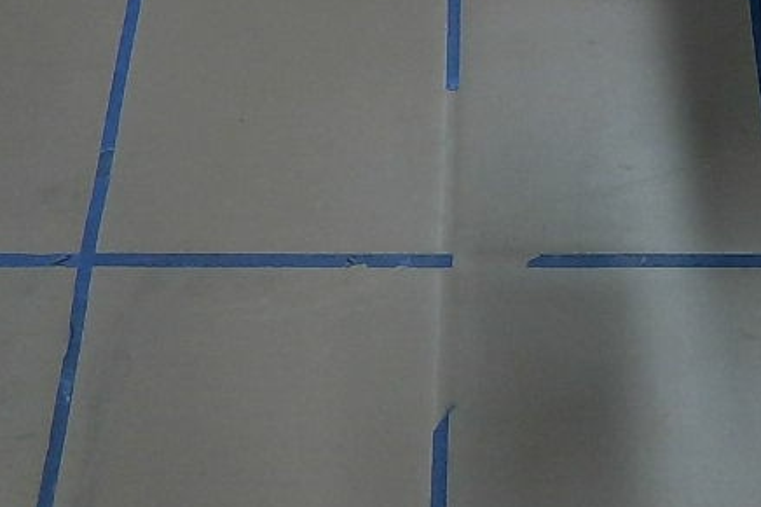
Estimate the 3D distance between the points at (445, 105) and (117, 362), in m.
0.287
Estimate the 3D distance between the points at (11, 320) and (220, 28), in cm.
25.8
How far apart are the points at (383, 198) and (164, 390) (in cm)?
19.3
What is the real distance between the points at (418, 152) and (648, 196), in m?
0.171
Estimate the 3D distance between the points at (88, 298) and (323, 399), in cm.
17.8
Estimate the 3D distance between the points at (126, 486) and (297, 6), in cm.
36.9
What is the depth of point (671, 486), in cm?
78.2
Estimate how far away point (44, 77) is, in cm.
90.9
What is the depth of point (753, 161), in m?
0.901
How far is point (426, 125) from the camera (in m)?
0.902
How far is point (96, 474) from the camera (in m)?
0.771
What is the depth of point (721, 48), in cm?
94.7
